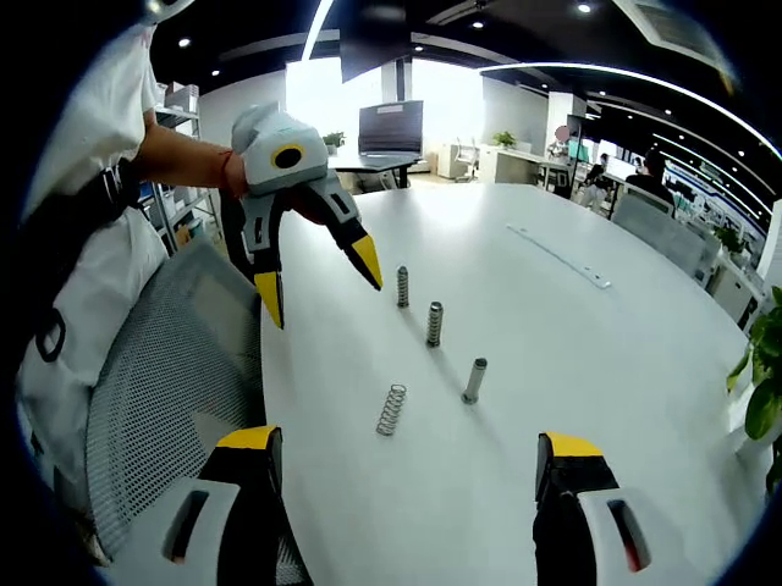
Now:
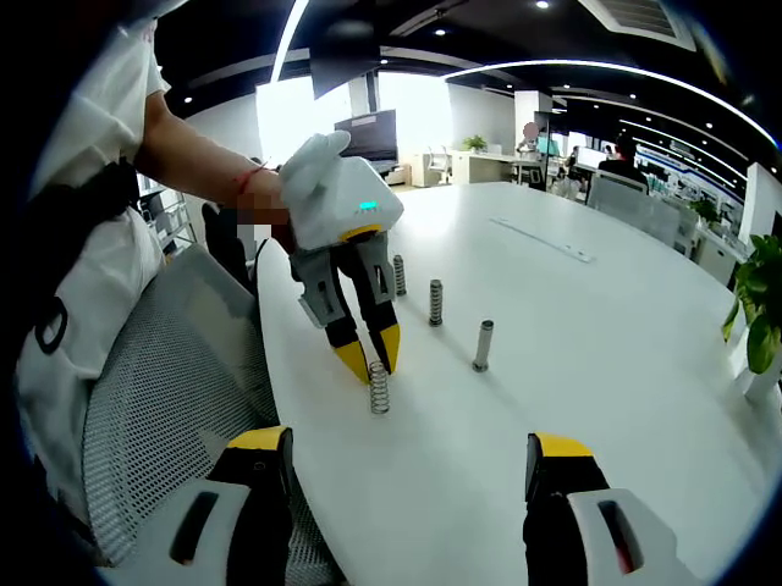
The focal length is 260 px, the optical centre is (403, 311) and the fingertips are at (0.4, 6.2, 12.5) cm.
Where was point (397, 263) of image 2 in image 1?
[402, 275]
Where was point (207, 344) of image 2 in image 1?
[207, 333]
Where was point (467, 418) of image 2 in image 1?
[449, 451]
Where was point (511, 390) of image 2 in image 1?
[499, 427]
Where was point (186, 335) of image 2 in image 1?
[186, 327]
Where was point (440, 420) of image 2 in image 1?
[423, 449]
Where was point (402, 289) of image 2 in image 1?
[404, 302]
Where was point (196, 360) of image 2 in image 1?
[195, 351]
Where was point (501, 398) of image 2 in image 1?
[488, 435]
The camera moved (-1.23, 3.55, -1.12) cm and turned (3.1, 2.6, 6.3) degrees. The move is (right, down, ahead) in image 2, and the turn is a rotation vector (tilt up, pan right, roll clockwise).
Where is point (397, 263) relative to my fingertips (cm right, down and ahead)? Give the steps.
Match in image 1: (402, 275)
Lens distortion: small
Without the rotation = (402, 275) rotated by (-3.1, -2.6, -6.3) degrees = (387, 290)
Parallax in y = 290 - 263 = 27 px
Pixels from centre = 290 - 311 = -21 px
Depth = (focal length × move down - pixels from centre × move ahead) / parallax = (260 × 3.55 - (-21) × (-1.12)) / 27 = (923 - 23.52) / 27 = 899.48 / 27 = 33.3 cm
Right of the camera ≈ -0.7 cm
Down from the camera ≈ -6.3 cm
From the fingertips = (right, down, depth) - fingertips = (-0.7, -6.3, 33.3) - (0.4, 6.2, 12.5) = (-1.1, -12.5, 20.8) cm
Would the fingertips close on that exact spot? no
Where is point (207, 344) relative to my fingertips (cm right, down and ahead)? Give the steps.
Match in image 1: (207, 333)
Lens distortion: too large to triangulate
Depth ≈ 23.6 cm
Right of the camera ≈ -22.7 cm
Down from the camera ≈ 3.8 cm
From the fingertips = (right, down, depth) - fingertips = (-22.7, 3.8, 23.6) - (0.4, 6.2, 12.5) = (-23.1, -2.4, 11.1) cm
Would the fingertips close on that exact spot? no
